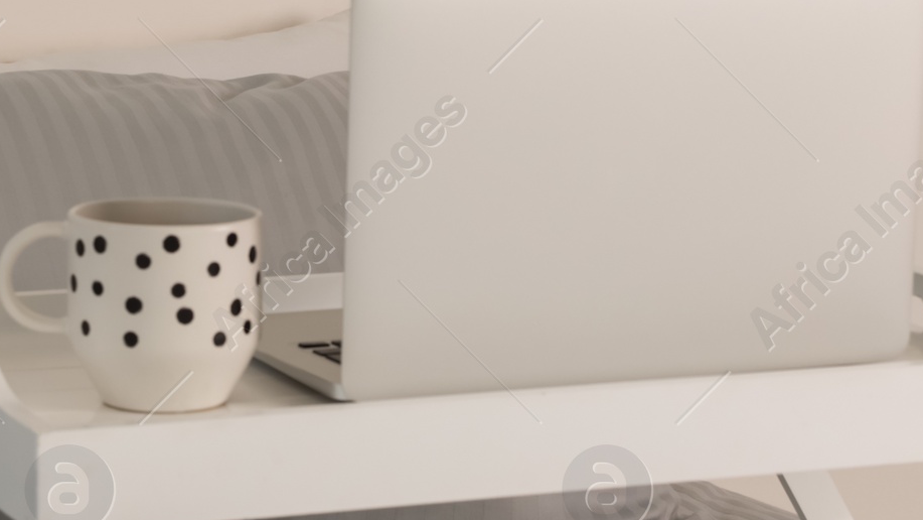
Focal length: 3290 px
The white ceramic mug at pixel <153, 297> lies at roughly 156.7 cm from the camera.
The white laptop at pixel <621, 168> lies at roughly 157.4 cm from the camera.
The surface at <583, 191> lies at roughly 157.3 cm from the camera.
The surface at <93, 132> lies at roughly 187.9 cm from the camera.
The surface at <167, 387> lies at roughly 157.0 cm from the camera.
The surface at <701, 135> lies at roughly 158.2 cm from the camera.
